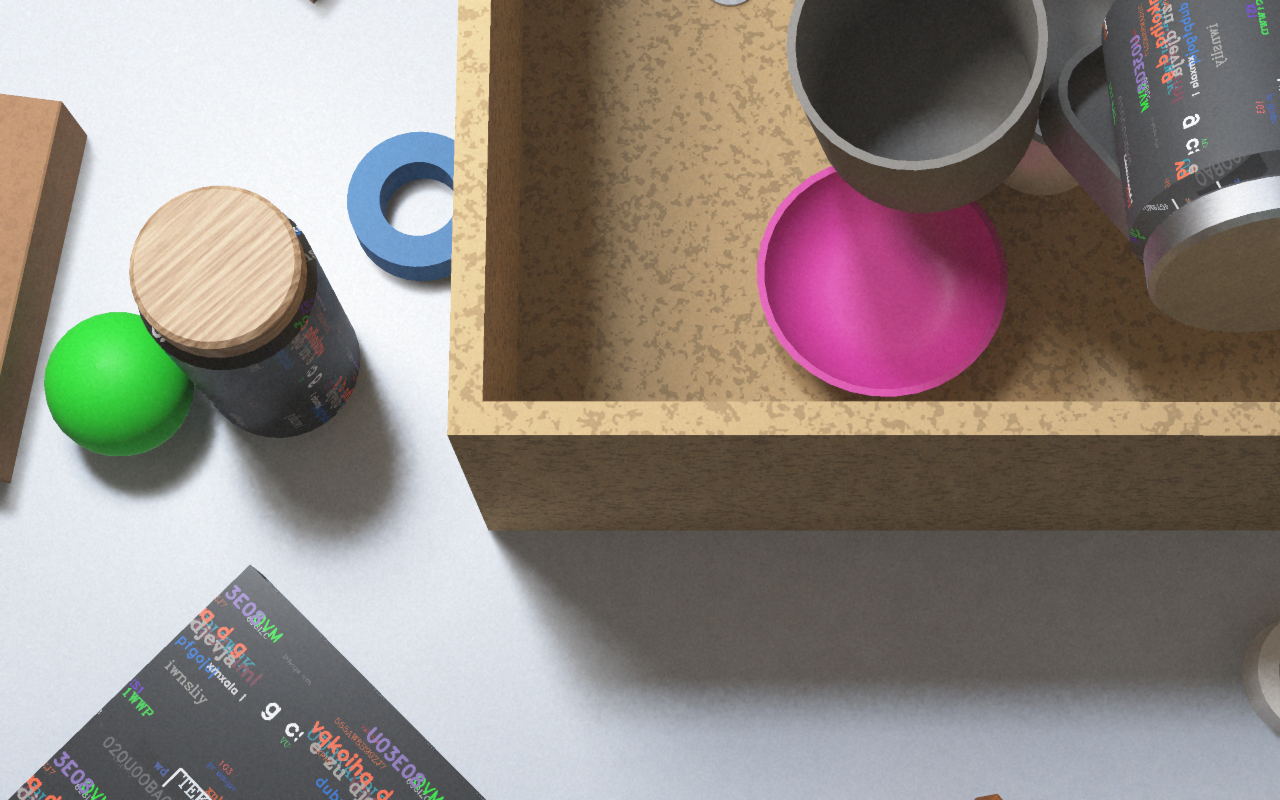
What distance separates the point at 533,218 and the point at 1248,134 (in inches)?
12.23

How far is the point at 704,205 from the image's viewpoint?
766mm

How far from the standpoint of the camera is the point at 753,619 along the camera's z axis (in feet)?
2.384

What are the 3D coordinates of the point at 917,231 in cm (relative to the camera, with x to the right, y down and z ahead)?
(11.5, -7.0, 75.7)

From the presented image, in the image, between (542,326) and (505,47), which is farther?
(542,326)

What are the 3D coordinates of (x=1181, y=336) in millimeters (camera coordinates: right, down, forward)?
(222, -26, 753)

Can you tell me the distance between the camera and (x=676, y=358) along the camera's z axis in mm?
749

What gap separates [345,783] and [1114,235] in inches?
15.02

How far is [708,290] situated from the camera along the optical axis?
0.757 metres

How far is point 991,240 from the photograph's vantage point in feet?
2.418

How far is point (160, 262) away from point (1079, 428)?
0.310 m

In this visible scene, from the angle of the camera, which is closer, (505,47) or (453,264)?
(453,264)

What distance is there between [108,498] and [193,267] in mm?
154

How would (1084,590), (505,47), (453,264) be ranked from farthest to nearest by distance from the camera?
(1084,590) → (505,47) → (453,264)

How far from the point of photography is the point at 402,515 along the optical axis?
2.415ft

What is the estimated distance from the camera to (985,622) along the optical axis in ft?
2.384

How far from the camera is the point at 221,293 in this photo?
622 millimetres
